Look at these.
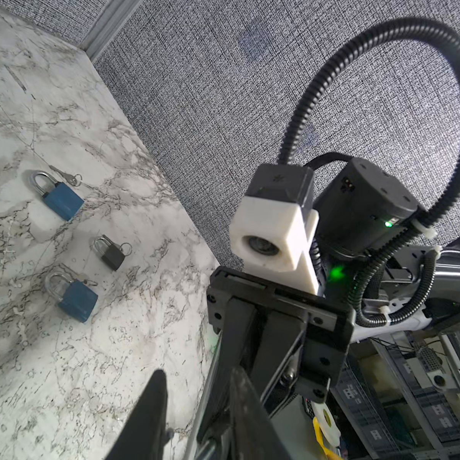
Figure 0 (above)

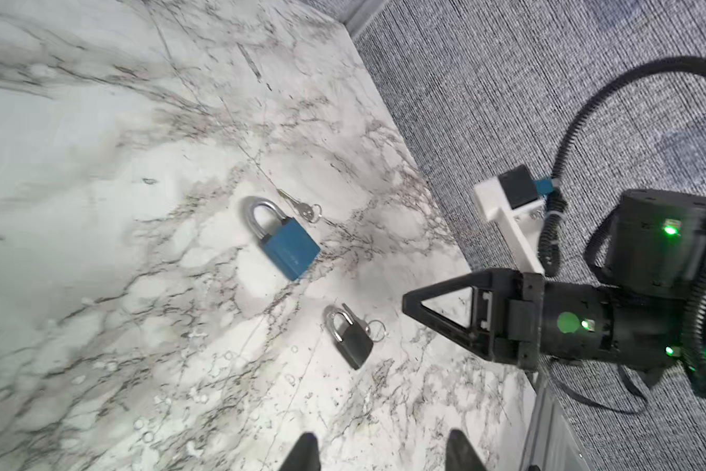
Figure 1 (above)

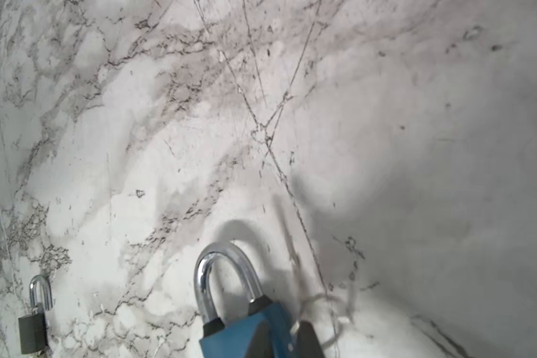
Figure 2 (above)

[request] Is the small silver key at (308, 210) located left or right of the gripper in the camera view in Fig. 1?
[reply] left
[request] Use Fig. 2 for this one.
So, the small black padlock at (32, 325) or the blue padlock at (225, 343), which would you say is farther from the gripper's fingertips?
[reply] the small black padlock
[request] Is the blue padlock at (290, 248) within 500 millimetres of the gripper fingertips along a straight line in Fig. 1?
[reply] yep
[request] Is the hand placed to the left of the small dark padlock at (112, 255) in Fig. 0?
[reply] nope
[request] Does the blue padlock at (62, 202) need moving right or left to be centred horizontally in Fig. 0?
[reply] right
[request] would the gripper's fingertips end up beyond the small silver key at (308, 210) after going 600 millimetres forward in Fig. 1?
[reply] yep
